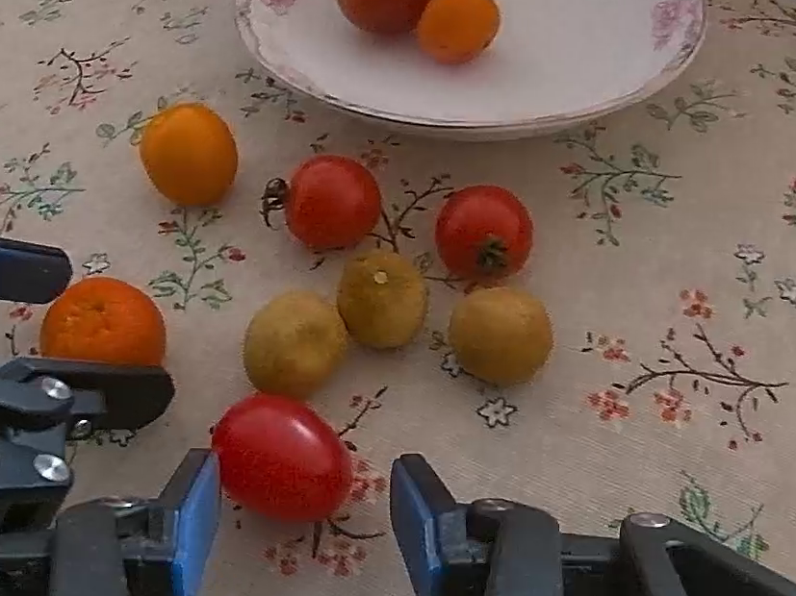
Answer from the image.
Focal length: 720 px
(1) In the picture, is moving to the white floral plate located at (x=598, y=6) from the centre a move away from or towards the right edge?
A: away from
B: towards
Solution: B
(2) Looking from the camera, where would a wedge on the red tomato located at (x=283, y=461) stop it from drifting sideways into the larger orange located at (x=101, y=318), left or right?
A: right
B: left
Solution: B
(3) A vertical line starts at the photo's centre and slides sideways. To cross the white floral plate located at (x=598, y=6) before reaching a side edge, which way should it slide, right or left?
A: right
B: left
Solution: A
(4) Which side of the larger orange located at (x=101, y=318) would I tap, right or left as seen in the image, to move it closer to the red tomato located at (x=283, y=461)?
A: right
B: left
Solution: B
